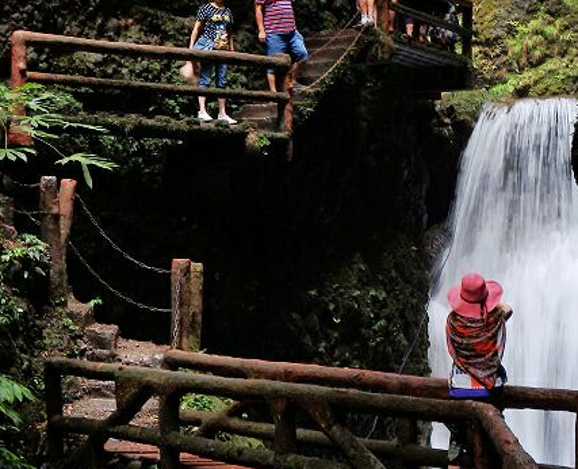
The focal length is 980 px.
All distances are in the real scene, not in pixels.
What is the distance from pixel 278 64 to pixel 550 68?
1167 cm

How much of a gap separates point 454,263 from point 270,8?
8.51m

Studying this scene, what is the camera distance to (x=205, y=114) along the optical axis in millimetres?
12419

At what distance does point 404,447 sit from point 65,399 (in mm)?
4045

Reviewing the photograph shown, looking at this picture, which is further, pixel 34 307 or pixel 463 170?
pixel 463 170

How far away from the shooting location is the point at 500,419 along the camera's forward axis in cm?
501

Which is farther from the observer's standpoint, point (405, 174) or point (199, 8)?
point (405, 174)

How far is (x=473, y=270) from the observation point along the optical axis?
1961 centimetres

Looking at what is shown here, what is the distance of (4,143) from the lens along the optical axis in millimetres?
9783

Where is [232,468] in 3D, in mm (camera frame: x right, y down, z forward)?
(-439, 1803, 7540)

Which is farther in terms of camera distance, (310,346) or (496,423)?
(310,346)

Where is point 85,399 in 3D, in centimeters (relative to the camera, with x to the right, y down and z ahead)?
(-200, 162, 965)

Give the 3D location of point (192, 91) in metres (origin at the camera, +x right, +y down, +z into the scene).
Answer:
(-1.16, -1.72, 11.89)

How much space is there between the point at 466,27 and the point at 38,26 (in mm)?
7715

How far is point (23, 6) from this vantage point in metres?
12.8

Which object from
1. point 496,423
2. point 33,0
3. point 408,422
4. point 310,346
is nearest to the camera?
point 496,423

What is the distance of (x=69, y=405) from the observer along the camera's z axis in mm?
9395

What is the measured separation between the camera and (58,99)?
10525 mm

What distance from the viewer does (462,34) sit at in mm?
16865

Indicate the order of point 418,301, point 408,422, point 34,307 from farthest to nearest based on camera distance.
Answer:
point 418,301, point 34,307, point 408,422

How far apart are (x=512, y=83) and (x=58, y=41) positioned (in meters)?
13.9

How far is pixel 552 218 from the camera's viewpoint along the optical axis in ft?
63.9

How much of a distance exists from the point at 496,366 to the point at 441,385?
0.44m
